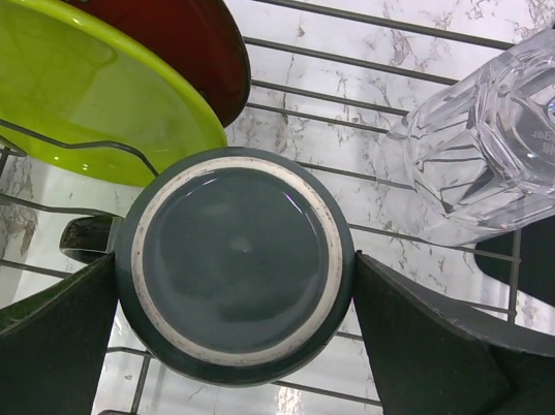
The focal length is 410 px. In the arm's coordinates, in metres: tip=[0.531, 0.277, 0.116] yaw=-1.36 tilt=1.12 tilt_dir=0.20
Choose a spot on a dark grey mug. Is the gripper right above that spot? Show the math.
Dark grey mug: pixel (238, 259)
Spot straight below the gripper: (234, 265)
Offset right in the picture ≈ 0.001 m
Offset up in the picture ≈ 0.000 m
Picture right, in the arm's axes = (cos(yaw), sin(yaw)) = (cos(-1.36), sin(-1.36)) = (0.209, -0.978)
Picture up, in the arm's axes = (-sin(yaw), cos(yaw)) = (0.978, 0.209)
Move = offset right * picture right + offset up * picture up = 0.001 * (0.209, -0.978) + 0.000 * (0.978, 0.209) = (0.000, -0.001) m
Target = tip + move = (0.531, 0.277) + (0.000, -0.001) = (0.531, 0.276) m
Length of the move = sqrt(0.000^2 + (-0.001)^2) = 0.001 m
Lined up (within 0.02 m)? 0.001 < 0.02, so yes
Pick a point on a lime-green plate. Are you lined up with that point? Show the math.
Lime-green plate: pixel (45, 74)
Spot straight below the gripper: (234, 265)
Offset right in the picture ≈ -0.069 m
Offset up in the picture ≈ 0.067 m
Picture right, in the arm's axes = (cos(yaw), sin(yaw)) = (cos(-1.36), sin(-1.36)) = (0.209, -0.978)
Picture up, in the arm's axes = (-sin(yaw), cos(yaw)) = (0.978, 0.209)
Move = offset right * picture right + offset up * picture up = -0.069 * (0.209, -0.978) + 0.067 * (0.978, 0.209) = (0.051, 0.081) m
Target = tip + move = (0.531, 0.277) + (0.051, 0.081) = (0.582, 0.358) m
Length of the move = sqrt(0.051^2 + 0.081^2) = 0.096 m
Lined up (within 0.02 m)? 0.096 >= 0.02, so no
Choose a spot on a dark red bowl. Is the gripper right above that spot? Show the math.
Dark red bowl: pixel (207, 33)
Spot straight below the gripper: (234, 265)
Offset right in the picture ≈ -0.011 m
Offset up in the picture ≈ 0.086 m
Picture right, in the arm's axes = (cos(yaw), sin(yaw)) = (cos(-1.36), sin(-1.36)) = (0.209, -0.978)
Picture up, in the arm's axes = (-sin(yaw), cos(yaw)) = (0.978, 0.209)
Move = offset right * picture right + offset up * picture up = -0.011 * (0.209, -0.978) + 0.086 * (0.978, 0.209) = (0.082, 0.029) m
Target = tip + move = (0.531, 0.277) + (0.082, 0.029) = (0.613, 0.306) m
Length of the move = sqrt(0.082^2 + 0.029^2) = 0.087 m
Lined up (within 0.02 m)? 0.087 >= 0.02, so no
